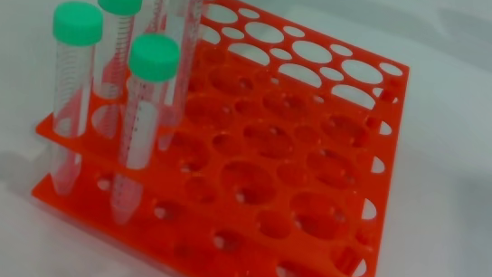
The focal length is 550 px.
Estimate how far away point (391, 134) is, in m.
0.330
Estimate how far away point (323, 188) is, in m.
0.275
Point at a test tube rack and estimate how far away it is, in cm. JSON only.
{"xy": [268, 187], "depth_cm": 27.2}
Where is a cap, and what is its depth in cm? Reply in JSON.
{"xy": [77, 18], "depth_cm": 22.9}
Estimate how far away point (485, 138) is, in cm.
44.1
